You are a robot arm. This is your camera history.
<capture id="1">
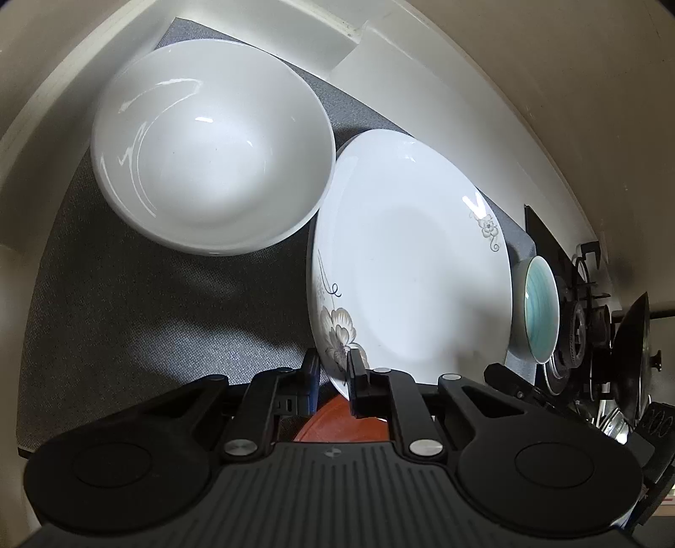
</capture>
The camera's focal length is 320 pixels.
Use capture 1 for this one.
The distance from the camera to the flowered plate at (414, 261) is 243mm.
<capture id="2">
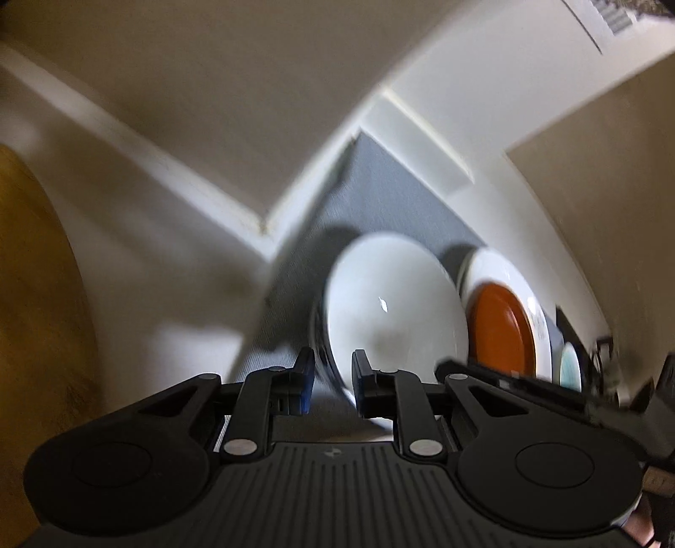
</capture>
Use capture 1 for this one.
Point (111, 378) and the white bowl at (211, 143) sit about 142mm from each other.
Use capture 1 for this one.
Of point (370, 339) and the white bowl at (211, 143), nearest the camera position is the white bowl at (211, 143).
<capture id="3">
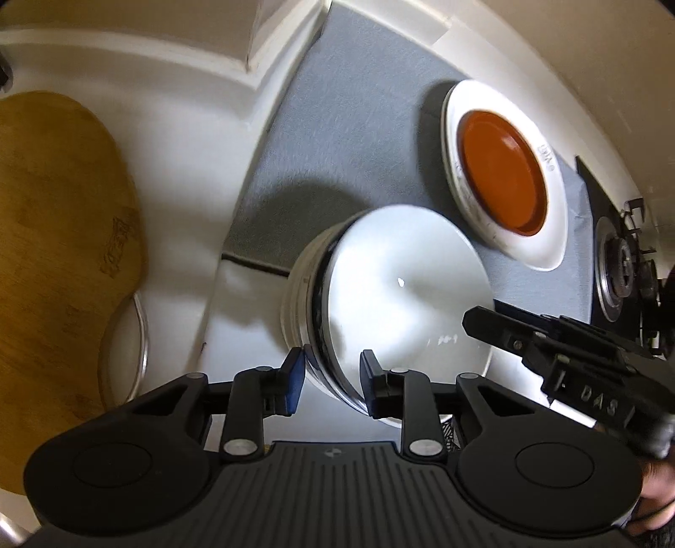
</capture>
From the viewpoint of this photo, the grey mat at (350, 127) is 250mm away.
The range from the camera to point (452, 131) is 263mm.
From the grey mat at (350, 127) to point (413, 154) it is 66mm.
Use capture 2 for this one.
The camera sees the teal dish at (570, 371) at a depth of 383mm.
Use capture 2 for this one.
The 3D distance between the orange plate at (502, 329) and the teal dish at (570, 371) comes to 206mm.
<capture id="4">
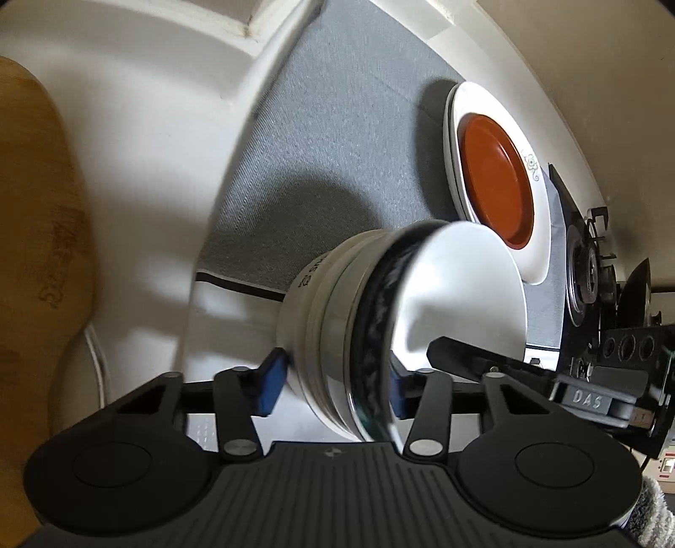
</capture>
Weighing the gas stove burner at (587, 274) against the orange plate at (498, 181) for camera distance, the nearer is the orange plate.
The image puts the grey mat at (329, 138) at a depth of 201mm.
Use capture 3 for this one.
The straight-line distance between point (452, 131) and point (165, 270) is 274mm.
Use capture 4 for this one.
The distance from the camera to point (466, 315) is 182mm.
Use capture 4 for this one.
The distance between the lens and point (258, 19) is 123mm.
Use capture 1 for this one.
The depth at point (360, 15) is 179mm.
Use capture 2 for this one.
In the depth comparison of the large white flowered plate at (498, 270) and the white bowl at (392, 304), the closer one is the white bowl.
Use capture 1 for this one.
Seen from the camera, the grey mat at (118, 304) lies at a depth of 137mm.
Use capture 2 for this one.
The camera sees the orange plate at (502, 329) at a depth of 326mm.
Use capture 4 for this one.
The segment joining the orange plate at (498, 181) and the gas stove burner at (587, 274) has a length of 342mm.
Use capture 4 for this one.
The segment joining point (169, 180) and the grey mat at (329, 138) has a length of 109mm.
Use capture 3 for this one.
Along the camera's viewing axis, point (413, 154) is 273mm out.
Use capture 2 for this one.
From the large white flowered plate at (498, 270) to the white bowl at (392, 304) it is 197mm.
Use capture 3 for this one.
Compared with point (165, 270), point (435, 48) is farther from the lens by 112mm.
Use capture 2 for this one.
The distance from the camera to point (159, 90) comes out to 103mm.
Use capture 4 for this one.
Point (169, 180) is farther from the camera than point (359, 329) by 42mm.
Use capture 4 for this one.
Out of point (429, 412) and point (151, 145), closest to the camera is point (429, 412).
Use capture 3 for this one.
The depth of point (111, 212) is 174mm.
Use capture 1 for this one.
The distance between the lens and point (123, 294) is 139mm.
